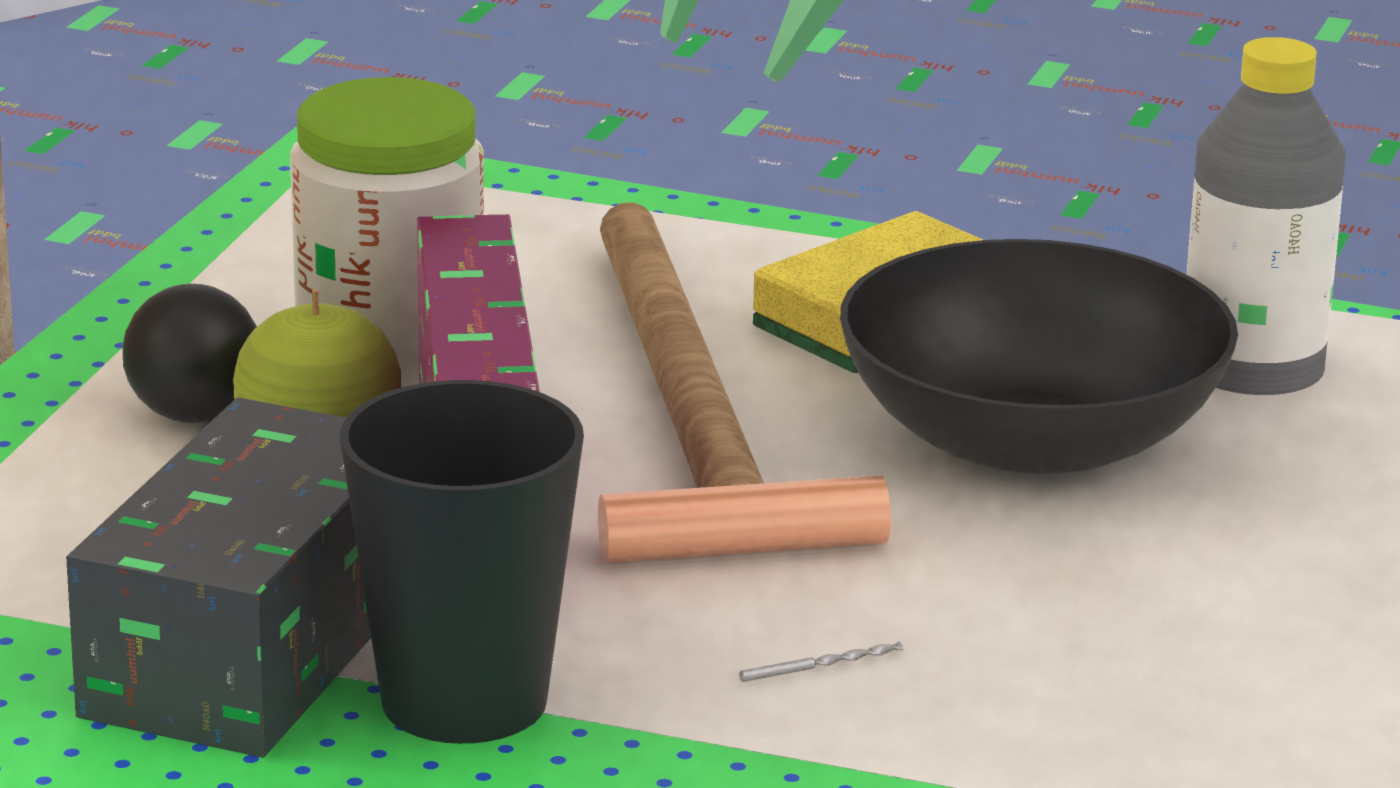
**Question:** What's the camera depth reading for the hammer located at (712, 440)?
(1) 324 centimetres (2) 157 centimetres
**Answer:** 2

**Question:** Distance of the bottle located at (1270, 219) from the lens?
(1) 164 centimetres (2) 34 centimetres (3) 57 centimetres (4) 97 centimetres
**Answer:** 1

**Question:** Tell me which of the bowl located at (1037, 350) and the box located at (222, 585) is more distant from the lens.
(1) the bowl (2) the box
**Answer:** 1

